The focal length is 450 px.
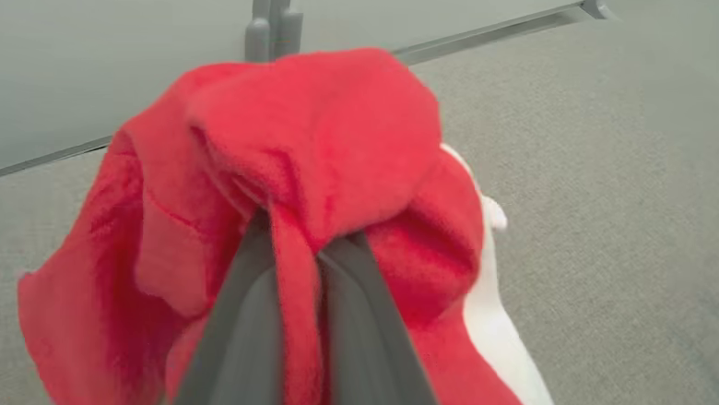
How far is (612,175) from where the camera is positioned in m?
0.43

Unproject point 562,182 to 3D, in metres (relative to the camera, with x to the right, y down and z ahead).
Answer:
(0.168, -0.018, 0.406)

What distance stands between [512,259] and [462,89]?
18.4cm

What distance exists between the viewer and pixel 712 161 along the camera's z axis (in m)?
0.50

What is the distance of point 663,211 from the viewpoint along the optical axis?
427 mm

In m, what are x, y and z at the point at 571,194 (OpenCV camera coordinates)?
(0.172, -0.008, 0.401)

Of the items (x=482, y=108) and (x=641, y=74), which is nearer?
(x=482, y=108)

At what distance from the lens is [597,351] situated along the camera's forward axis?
0.32 metres

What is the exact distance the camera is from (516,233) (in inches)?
14.04

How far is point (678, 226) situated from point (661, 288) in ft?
0.26

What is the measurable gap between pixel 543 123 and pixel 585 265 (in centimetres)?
15.0

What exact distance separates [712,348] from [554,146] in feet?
0.61

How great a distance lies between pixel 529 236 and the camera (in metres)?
0.36

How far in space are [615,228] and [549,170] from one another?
0.215 ft

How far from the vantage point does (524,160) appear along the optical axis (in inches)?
16.10

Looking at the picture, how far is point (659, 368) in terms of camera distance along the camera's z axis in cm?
33.4

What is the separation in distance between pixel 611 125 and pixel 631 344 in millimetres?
235

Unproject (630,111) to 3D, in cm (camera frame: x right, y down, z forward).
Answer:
(28.4, -9.7, 50.9)

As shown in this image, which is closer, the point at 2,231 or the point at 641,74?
the point at 2,231

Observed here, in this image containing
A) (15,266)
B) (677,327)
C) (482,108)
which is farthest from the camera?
(482,108)

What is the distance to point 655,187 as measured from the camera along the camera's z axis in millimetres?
444

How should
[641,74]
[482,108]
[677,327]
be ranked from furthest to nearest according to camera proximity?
[641,74]
[482,108]
[677,327]
